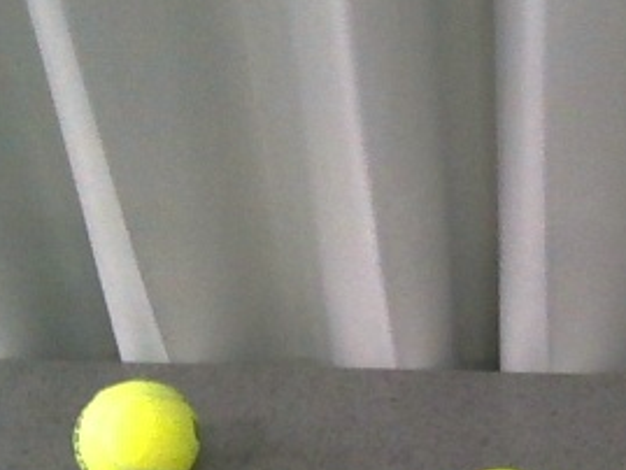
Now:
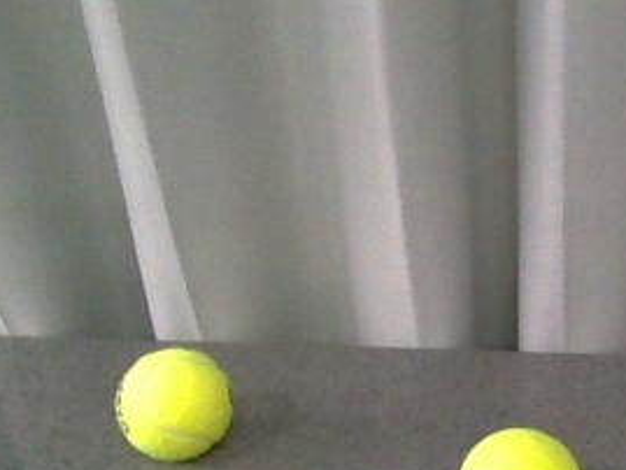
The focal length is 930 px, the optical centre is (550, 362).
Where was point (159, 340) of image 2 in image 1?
[124, 361]
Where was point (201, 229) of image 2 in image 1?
[164, 247]
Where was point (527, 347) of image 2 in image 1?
[509, 367]
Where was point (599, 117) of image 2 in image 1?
[582, 130]
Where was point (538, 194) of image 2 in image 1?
[519, 210]
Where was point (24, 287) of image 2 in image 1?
out of view
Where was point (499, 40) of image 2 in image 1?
[475, 49]
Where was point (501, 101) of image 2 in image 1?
[479, 112]
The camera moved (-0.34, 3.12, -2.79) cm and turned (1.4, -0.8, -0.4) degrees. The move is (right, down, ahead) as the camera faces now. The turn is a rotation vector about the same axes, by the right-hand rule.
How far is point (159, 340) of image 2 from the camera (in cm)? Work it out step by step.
Same point in image 1: (124, 361)
Lens distortion: small
Corrected for the turn = (124, 361) rotated by (-1.4, 0.8, 0.4) degrees = (139, 381)
Disparity in y = 381 - 340 = 41 px
Pixels from centre = 381 - 362 = 19 px
Depth = (focal length * move down - pixels from centre * move ahead) / disparity = (930 * 3.12 - 19 * (-2.79)) / 41 = (2901.6 - (-53.01)) / 41 = 2954.61 / 41 = 72.1 cm
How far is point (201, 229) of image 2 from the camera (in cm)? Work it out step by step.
Same point in image 1: (164, 247)
Lens distortion: small
Corrected for the turn = (164, 247) rotated by (-1.4, 0.8, 0.4) degrees = (181, 268)
Disparity in y = 268 - 229 = 39 px
Pixels from centre = 268 - 362 = -94 px
Depth = (focal length * move down - pixels from centre * move ahead) / disparity = (930 * 3.12 - (-94) * (-2.79)) / 39 = (2901.6 - 262.26) / 39 = 2639.34 / 39 = 67.7 cm
